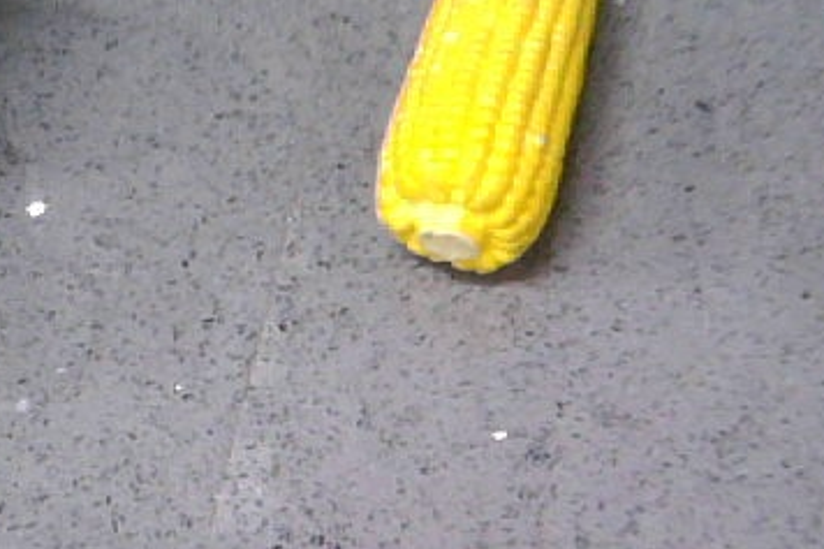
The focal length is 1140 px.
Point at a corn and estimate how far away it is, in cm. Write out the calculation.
Position in the image: (489, 96)
Endpoints: (425, 32), (582, 72)
Apparent size = sqrt((582 - 425)**2 + (72 - 32)**2) = 162 px
Real size ~ 4.7 cm
Distance = focal length * real size / apparent size = 1140 * 4.7 / 162 = 33.1 cm
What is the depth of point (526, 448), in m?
0.311
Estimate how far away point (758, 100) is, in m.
0.365
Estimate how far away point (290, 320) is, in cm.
33.3
